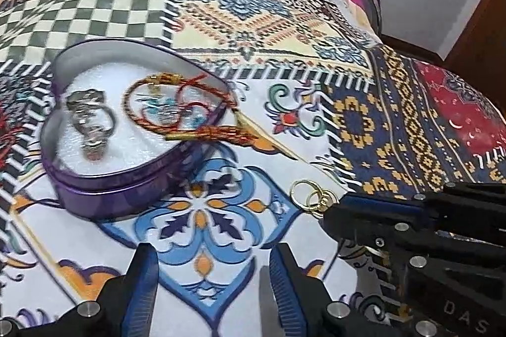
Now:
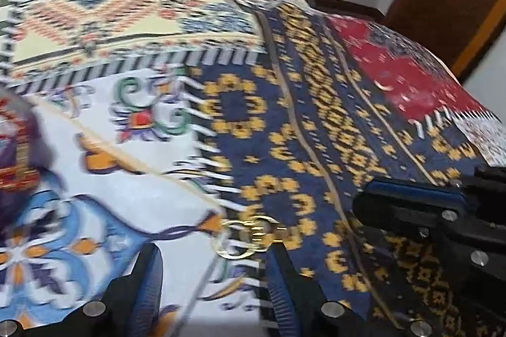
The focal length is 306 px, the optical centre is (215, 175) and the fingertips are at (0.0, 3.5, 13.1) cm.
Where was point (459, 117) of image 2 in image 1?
out of view
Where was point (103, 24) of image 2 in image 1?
[256, 35]
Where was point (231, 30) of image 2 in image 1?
[352, 62]
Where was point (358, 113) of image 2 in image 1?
[436, 143]
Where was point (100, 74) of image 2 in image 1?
[254, 76]
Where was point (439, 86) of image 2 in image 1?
[496, 130]
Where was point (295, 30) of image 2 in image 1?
[394, 70]
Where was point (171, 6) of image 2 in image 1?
[304, 33]
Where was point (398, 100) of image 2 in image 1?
[466, 137]
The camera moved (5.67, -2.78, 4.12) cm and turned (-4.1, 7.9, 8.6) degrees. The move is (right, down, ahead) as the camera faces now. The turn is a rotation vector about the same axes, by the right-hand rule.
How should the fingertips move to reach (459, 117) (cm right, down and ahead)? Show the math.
In image 1: out of view, so can't triangulate
Estimated depth ≈ 18.8 cm
Right of the camera ≈ 20.0 cm
Down from the camera ≈ -4.8 cm
From the fingertips = (right, down, depth) - fingertips = (20.0, -4.8, 18.8) - (0.0, 3.5, 13.1) = (20.0, -8.3, 5.7) cm
Would closing now pinch that exact spot? no
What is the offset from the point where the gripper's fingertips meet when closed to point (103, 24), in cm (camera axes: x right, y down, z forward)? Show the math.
In image 1: (256, 35)
Lens distortion: too large to triangulate
Estimated depth ≈ 17.1 cm
Right of the camera ≈ -7.2 cm
Down from the camera ≈ -9.8 cm
From the fingertips = (right, down, depth) - fingertips = (-7.2, -9.8, 17.1) - (0.0, 3.5, 13.1) = (-7.2, -13.3, 4.0) cm
Would closing now pinch that exact spot? no
